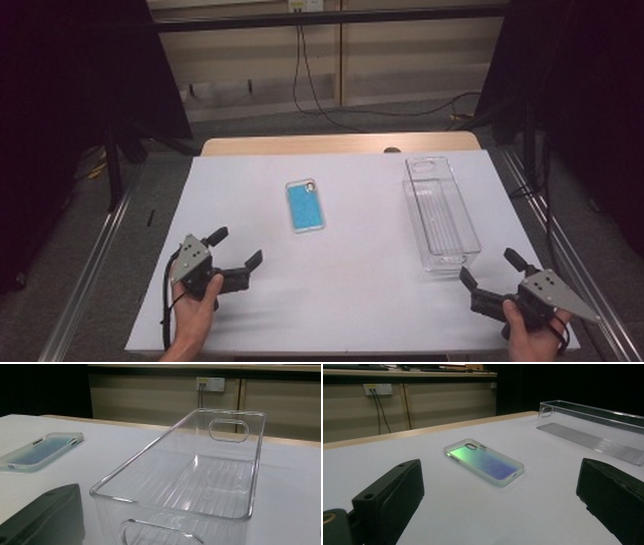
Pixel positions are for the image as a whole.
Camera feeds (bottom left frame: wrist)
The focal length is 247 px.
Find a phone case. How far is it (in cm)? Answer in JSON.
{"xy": [40, 451], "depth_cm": 41.3}
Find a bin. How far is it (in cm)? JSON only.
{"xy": [189, 504], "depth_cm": 27.1}
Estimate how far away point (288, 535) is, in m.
0.226
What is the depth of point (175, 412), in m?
1.622
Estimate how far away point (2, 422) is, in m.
0.589
